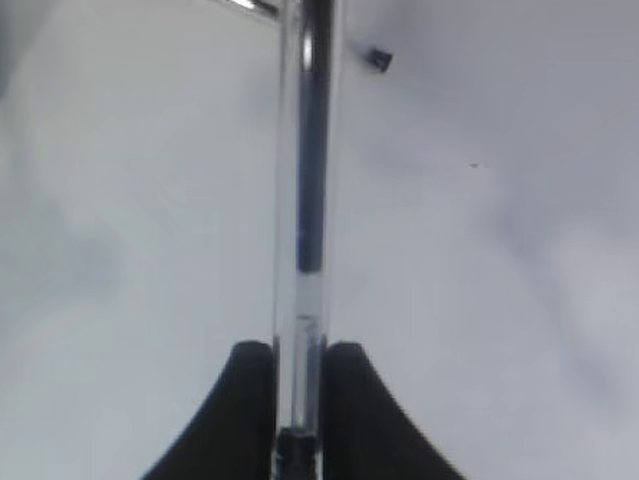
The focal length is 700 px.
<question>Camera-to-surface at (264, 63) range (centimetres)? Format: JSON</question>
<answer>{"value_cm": 27.7}</answer>
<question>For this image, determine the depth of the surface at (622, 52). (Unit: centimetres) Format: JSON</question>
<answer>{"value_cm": 30.3}</answer>
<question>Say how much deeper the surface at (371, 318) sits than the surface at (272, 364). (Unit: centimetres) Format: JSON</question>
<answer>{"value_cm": 17.1}</answer>
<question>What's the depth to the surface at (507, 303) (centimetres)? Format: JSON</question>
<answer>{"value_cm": 28.9}</answer>
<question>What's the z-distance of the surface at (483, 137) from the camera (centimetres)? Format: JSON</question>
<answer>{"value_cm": 29.1}</answer>
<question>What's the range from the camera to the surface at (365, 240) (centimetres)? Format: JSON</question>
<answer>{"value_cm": 28.1}</answer>
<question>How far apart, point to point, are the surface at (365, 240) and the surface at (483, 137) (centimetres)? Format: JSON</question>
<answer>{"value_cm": 6.5}</answer>
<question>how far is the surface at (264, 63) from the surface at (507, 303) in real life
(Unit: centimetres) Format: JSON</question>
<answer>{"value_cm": 13.7}</answer>
